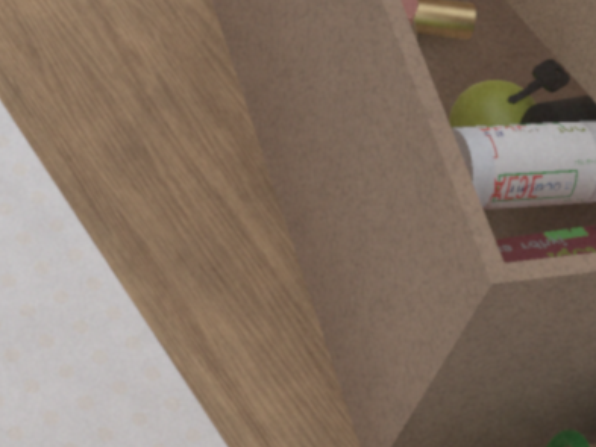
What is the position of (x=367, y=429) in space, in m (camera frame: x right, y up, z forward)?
(0.042, -0.124, 1.216)

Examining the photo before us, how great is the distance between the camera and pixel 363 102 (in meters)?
1.177

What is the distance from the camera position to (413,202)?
3.691ft

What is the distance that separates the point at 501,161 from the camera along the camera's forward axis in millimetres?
1203

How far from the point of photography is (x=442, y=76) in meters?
1.415

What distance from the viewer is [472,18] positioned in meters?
1.421

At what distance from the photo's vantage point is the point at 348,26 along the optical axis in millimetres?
1187

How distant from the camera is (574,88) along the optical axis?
1.442 m

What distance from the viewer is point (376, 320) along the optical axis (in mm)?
1188

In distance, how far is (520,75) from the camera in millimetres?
1436
